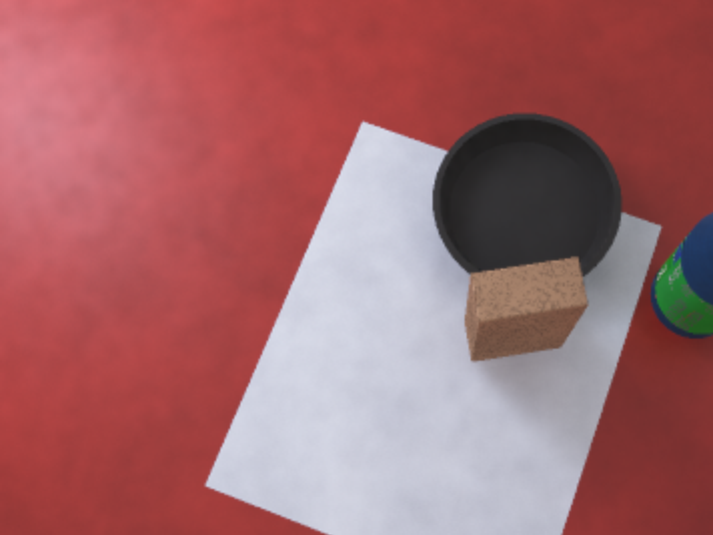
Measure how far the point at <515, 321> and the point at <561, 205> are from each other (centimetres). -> 15
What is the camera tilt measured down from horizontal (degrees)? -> 74
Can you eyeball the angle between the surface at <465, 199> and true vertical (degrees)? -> 90
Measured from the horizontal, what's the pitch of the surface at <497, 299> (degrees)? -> 0
